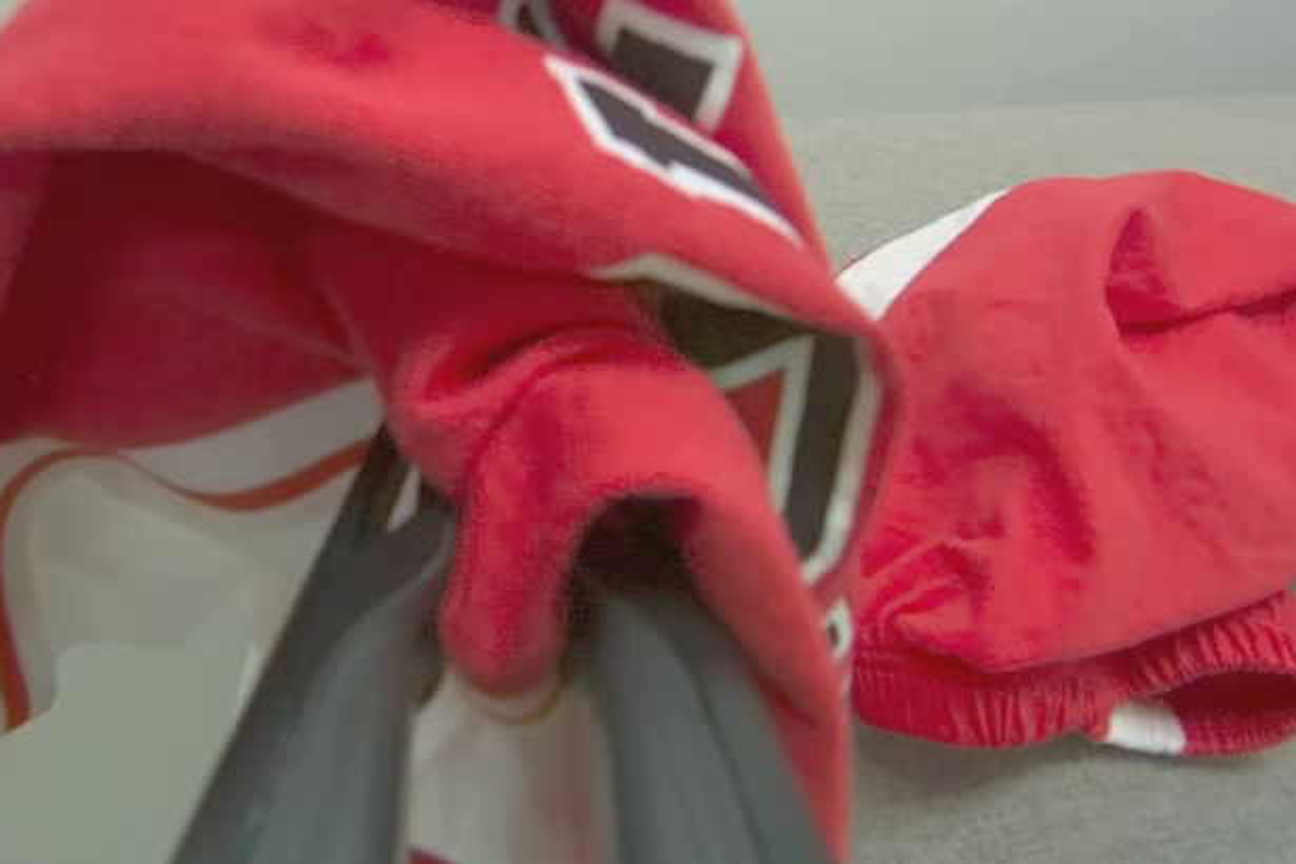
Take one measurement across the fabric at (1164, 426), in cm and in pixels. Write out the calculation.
Real size ≈ 15.1 cm
Edges: (1158, 173), (1173, 752)
Apparent size = √((1173 − 1158)² + (752 − 173)²) = 579 px
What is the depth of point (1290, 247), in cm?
27.7
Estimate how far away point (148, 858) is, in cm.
58.5
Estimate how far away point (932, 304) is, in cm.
26.8
